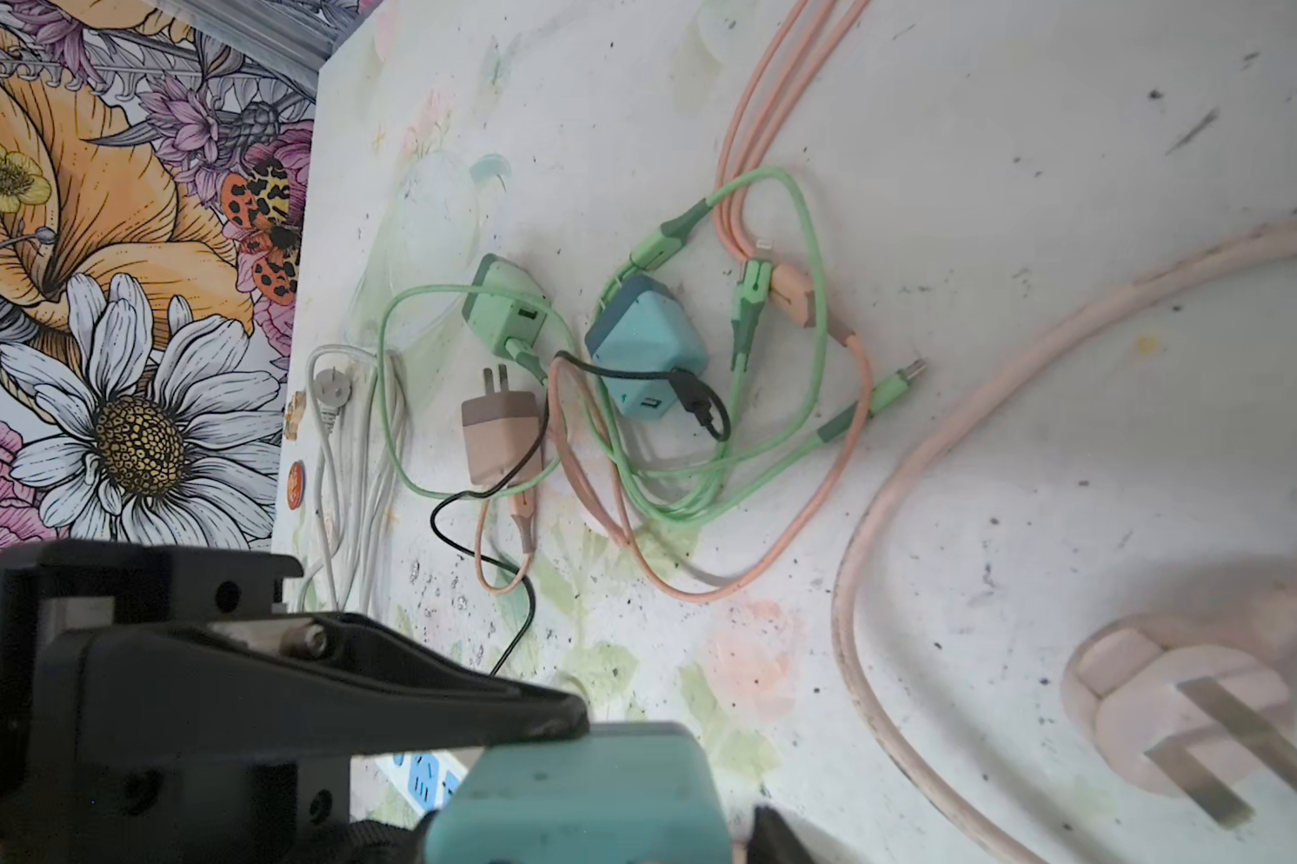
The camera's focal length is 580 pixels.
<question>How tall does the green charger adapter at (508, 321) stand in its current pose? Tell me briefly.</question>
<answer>The green charger adapter at (508, 321) stands 2.9 cm high.</answer>
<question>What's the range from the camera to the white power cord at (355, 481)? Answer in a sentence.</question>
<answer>Looking through the camera, the white power cord at (355, 481) is about 51.9 cm away.</answer>
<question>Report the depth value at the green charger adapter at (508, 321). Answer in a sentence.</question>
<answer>From the viewpoint of this photo, the green charger adapter at (508, 321) is 32.5 cm away.</answer>
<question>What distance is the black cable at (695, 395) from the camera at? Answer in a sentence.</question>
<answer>The picture puts the black cable at (695, 395) at a depth of 23.8 cm.</answer>
